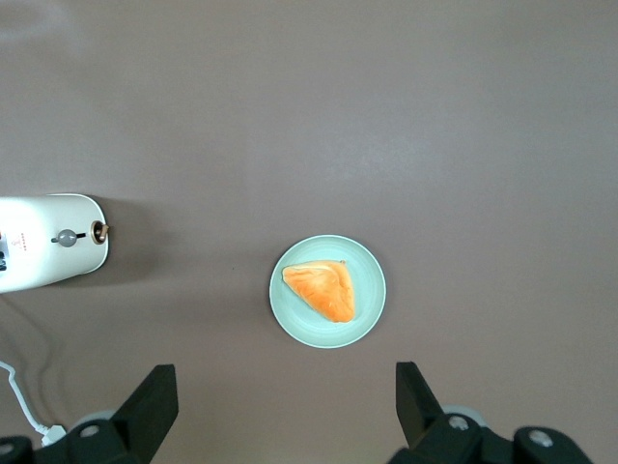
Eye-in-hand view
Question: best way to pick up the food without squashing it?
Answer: grip gently by its sides

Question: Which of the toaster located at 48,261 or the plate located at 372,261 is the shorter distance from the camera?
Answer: The toaster.

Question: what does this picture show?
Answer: A wrist camera view looking down at a piece of golden-brown bread on a pale green plate, with a white appliance at the left and black gripper fingers at the bottom.

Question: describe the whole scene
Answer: A plain grey-brown surface fills most of the view, with a light green plate holding a browned piece of bread near the middle. A white appliance with a grey knob is cut off at the left edge, and a white cable is at the lower left. Two black gripper fingers reach in from the bottom.

